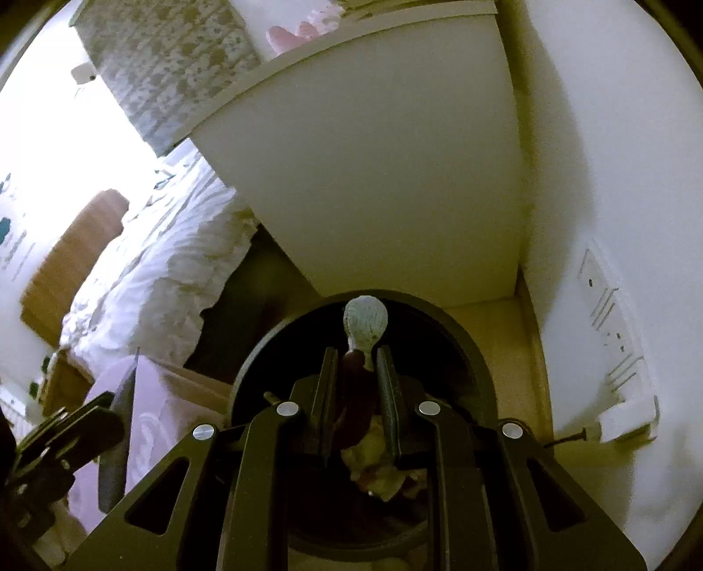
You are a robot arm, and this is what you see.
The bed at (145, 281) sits 63.2 centimetres from the camera.
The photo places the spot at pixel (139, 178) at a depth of 185.7 centimetres.
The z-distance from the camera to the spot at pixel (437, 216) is 55.4 centimetres.
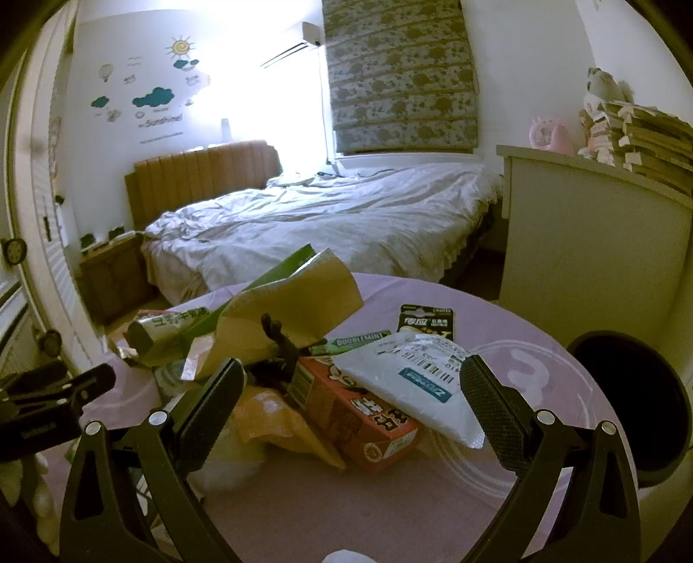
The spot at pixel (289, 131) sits 246.3 centimetres from the camera.
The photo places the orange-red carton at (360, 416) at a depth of 13.3 centimetres.
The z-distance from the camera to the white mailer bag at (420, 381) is 15.4 centimetres.
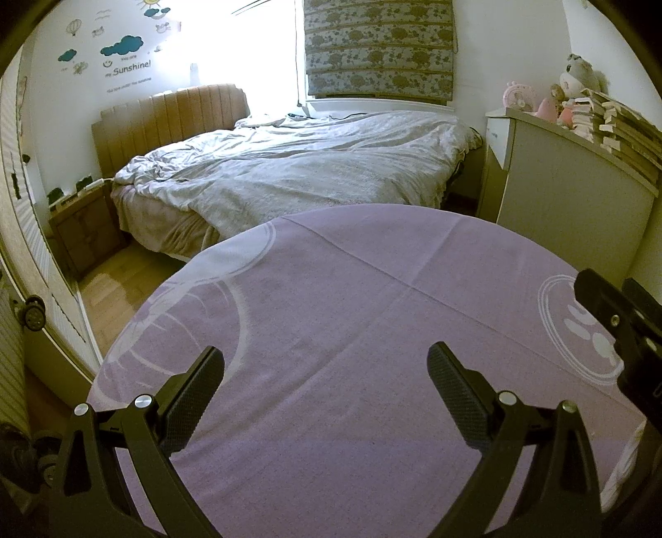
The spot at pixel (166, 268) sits 119.7 centimetres from the camera.
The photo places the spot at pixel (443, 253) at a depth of 26.9 centimetres.
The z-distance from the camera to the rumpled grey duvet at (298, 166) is 70.6 centimetres.
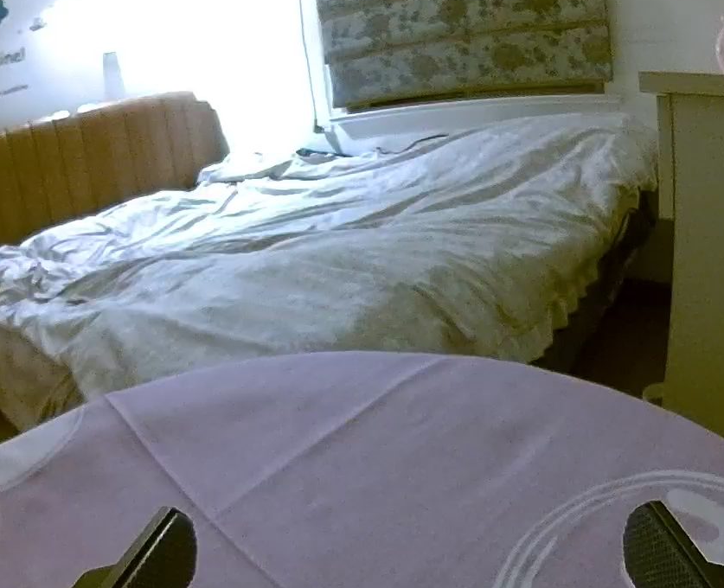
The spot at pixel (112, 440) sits 32.1 centimetres from the camera.
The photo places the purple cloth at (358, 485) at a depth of 25.3 centimetres.
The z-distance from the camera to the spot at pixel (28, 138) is 200.9 centimetres.
